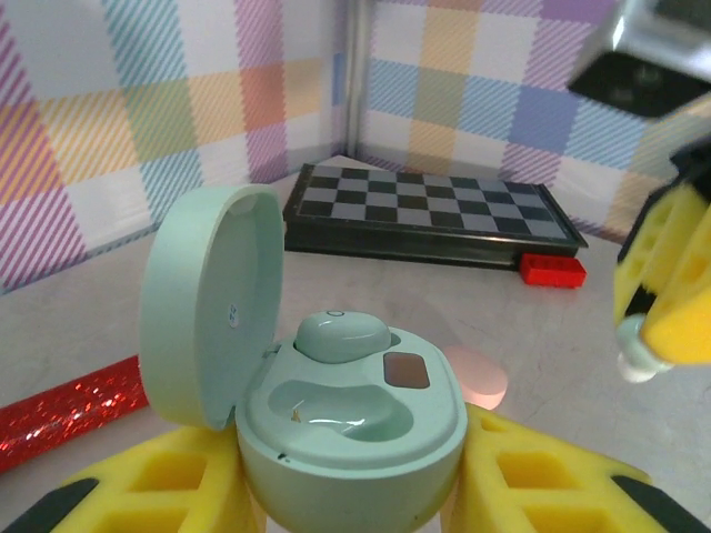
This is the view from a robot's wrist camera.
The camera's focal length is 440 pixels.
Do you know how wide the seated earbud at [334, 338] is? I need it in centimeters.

Approx. 1.1 centimeters

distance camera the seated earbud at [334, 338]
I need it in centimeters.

Approx. 8.9 centimeters

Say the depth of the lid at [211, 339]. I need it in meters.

Approx. 0.072 meters

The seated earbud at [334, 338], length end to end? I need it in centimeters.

Approx. 2.0 centimeters

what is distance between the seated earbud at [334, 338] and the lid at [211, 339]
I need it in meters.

Approx. 0.026 meters

